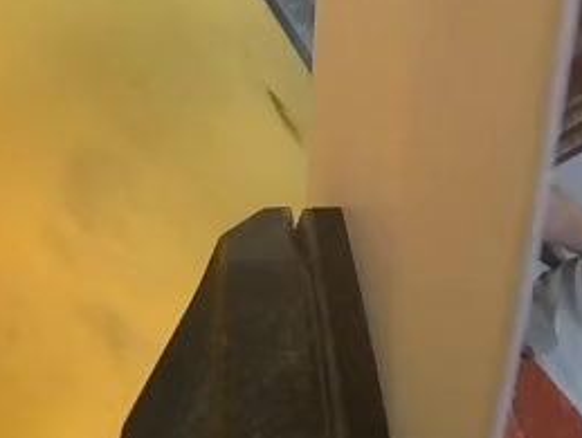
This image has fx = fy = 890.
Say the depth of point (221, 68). It's roughly 36.7 cm from the lens.
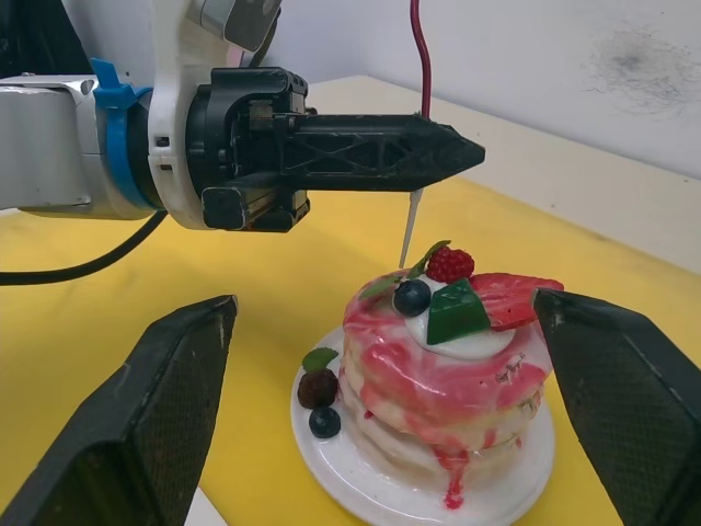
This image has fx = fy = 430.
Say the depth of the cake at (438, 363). It's roughly 15.5 cm from the lens.
